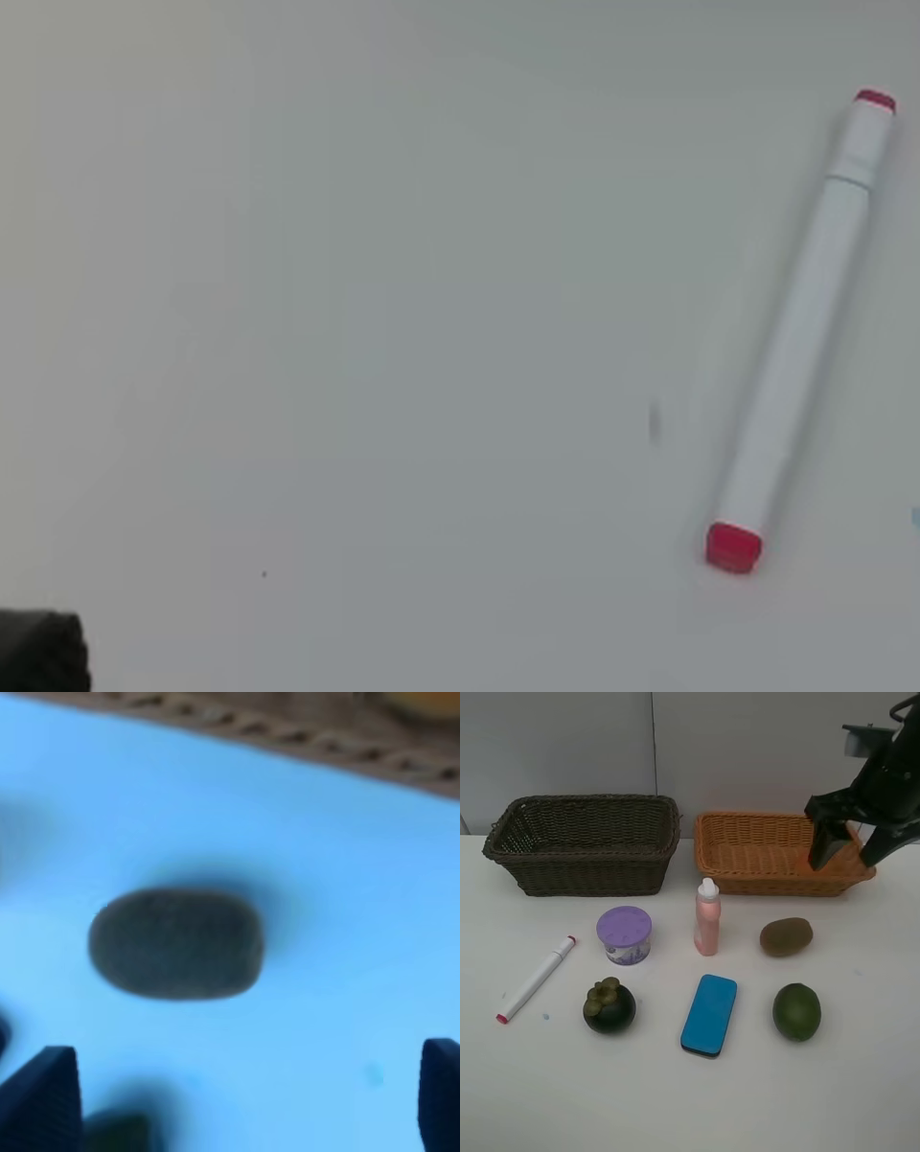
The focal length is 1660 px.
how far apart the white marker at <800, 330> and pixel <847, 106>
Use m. 0.12 metres
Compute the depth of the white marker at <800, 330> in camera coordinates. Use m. 0.54 metres
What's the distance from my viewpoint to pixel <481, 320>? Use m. 0.56 metres
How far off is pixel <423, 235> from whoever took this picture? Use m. 0.58 metres
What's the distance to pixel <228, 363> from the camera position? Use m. 0.55 metres
